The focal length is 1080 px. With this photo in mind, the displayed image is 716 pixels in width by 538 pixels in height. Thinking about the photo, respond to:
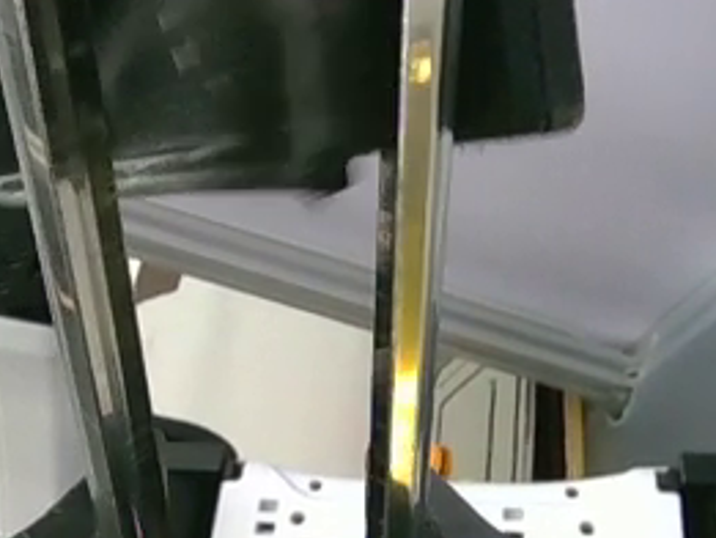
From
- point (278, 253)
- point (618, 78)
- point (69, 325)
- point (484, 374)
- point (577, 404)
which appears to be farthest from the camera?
point (484, 374)

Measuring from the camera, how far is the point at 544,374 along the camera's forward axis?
81.6cm

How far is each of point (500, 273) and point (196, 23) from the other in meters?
0.71

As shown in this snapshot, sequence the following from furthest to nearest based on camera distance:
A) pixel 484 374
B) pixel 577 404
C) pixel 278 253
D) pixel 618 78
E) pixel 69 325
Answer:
pixel 484 374
pixel 577 404
pixel 278 253
pixel 618 78
pixel 69 325

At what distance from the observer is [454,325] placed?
2.602 ft

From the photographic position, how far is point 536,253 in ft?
2.51

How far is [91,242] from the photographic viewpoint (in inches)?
3.23

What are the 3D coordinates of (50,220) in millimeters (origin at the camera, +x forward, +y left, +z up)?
(80, 23, 4)

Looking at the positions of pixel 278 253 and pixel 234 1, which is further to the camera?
pixel 278 253

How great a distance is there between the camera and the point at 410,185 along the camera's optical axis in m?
0.08

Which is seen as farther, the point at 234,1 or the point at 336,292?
the point at 336,292

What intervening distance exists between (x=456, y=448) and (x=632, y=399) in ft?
0.64

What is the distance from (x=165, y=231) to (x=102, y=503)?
2.188ft

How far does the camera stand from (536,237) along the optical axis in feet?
2.46

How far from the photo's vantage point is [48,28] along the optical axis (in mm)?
75

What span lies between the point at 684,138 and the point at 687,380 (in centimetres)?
18.4

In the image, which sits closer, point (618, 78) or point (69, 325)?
point (69, 325)

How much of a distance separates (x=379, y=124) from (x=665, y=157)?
2.058 feet

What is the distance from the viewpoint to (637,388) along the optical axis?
2.686ft

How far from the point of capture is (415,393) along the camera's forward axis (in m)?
0.09

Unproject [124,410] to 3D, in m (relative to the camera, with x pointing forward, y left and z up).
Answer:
(0.088, 0.019, -0.012)

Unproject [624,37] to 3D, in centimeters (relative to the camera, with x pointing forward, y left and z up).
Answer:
(60.8, -14.4, 12.6)

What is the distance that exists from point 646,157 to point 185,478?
0.37 meters
